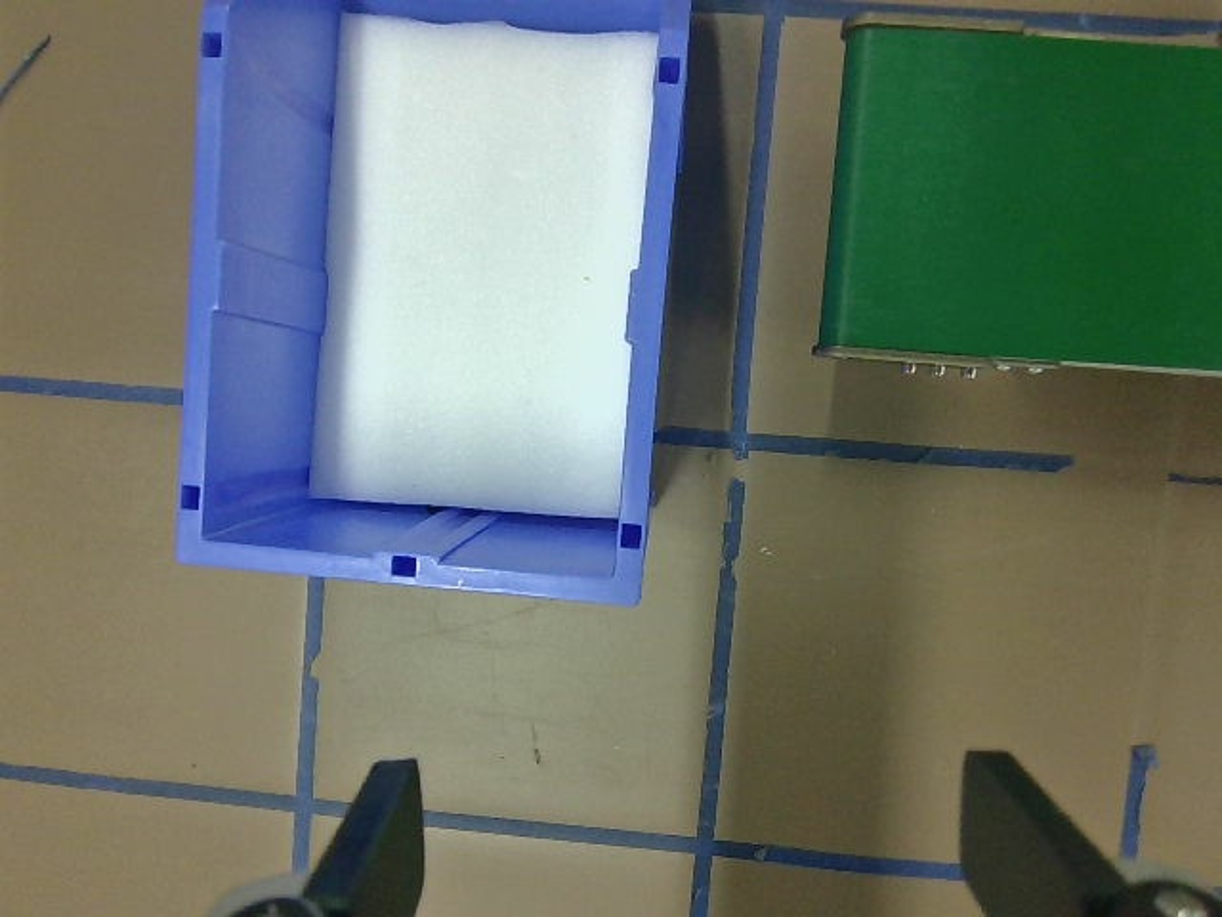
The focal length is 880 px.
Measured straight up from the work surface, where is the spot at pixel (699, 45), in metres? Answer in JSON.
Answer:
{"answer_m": 0.000}
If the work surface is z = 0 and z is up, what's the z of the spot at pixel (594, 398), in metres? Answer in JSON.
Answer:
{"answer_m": 0.033}
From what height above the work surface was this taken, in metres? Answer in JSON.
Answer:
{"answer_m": 0.501}
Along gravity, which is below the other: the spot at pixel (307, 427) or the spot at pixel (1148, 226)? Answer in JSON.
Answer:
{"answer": "spot at pixel (307, 427)"}
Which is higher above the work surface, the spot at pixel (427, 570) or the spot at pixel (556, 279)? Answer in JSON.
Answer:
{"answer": "spot at pixel (427, 570)"}
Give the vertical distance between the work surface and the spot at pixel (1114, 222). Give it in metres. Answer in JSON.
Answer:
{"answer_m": 0.069}
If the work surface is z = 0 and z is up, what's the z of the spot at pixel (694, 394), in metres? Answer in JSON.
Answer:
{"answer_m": 0.000}
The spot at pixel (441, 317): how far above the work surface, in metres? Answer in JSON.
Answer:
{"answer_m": 0.033}
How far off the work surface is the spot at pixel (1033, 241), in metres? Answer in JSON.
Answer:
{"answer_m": 0.070}
